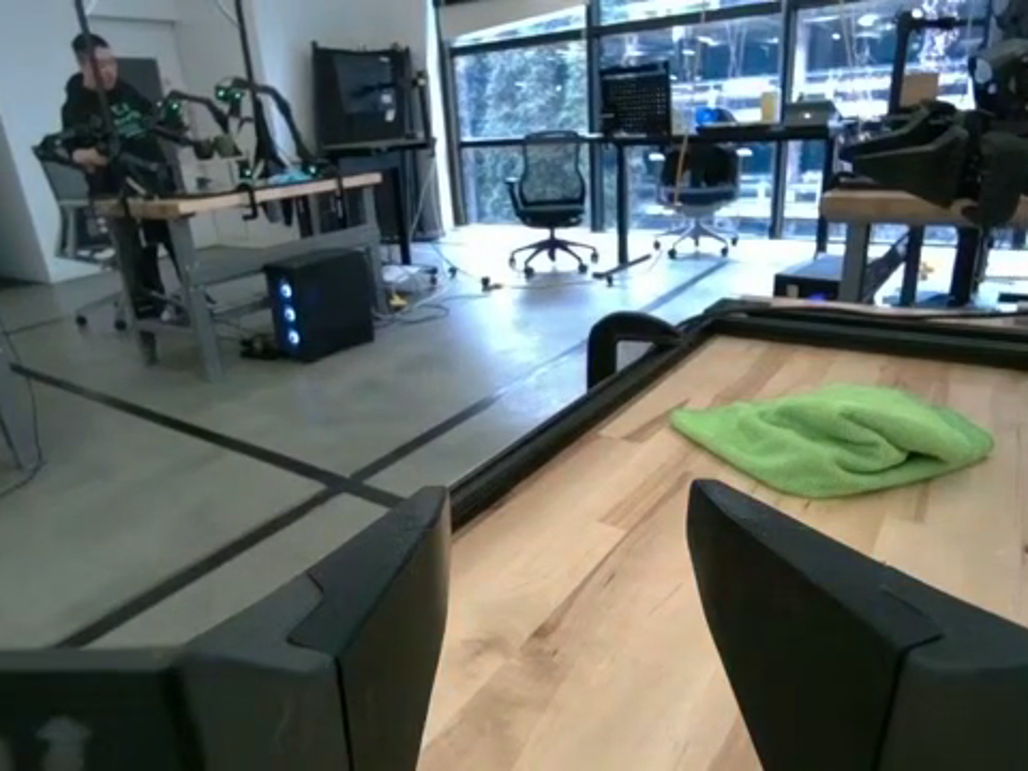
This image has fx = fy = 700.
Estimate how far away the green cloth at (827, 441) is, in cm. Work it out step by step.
Physical size ≈ 17.4 cm
Edges: (724, 458), (969, 420)
Size in pixels = √((969 − 724)² + (458 − 420)²) = 248 px
Distance = focal length × physical size ÷ size in pixels = 700 × 17.4 ÷ 248 = 49.1 cm
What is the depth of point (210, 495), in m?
2.288
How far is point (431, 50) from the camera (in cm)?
547.6
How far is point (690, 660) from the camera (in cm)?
33.2
